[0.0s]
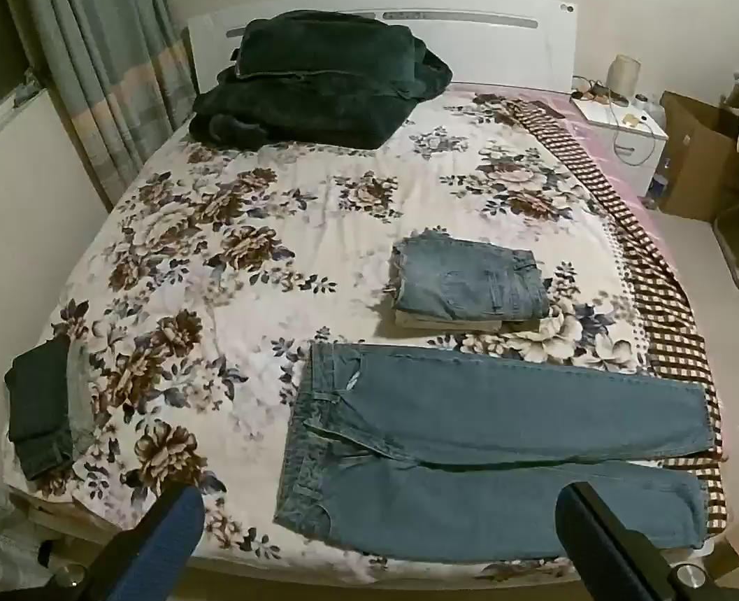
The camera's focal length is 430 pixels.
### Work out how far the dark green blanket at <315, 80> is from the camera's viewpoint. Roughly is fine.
1.26 m

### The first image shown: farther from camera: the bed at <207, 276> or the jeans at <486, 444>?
the bed

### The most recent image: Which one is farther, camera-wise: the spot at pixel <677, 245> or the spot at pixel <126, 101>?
the spot at pixel <677, 245>

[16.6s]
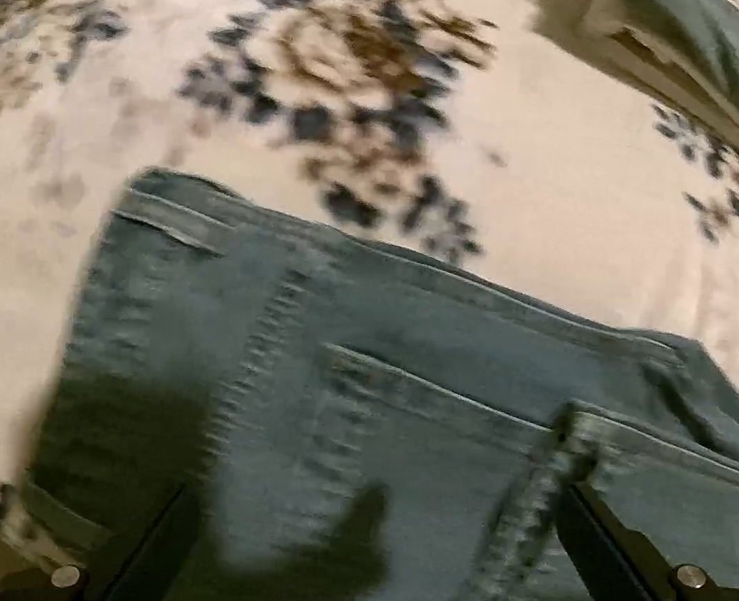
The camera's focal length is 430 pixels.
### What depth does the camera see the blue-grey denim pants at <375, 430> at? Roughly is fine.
0.17 m

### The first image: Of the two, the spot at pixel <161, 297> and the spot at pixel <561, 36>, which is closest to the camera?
the spot at pixel <161, 297>

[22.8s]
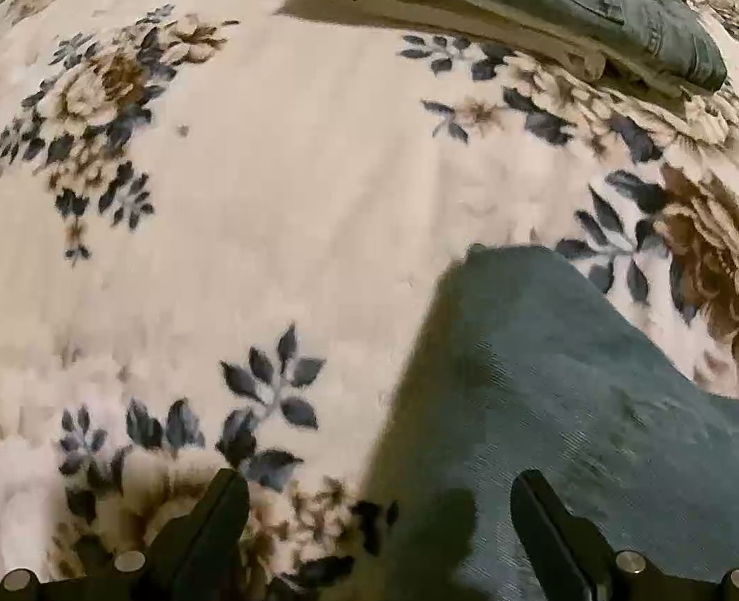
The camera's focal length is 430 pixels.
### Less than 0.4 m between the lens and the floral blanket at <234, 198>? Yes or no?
yes

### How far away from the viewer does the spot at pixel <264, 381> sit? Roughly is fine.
0.19 m

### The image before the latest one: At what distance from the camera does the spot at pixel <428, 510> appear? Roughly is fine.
0.17 m

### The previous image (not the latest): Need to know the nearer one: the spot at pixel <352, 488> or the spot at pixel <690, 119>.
the spot at pixel <352, 488>

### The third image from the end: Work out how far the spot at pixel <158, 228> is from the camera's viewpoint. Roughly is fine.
1.02 m

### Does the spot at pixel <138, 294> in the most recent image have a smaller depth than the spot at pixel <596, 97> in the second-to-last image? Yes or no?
yes

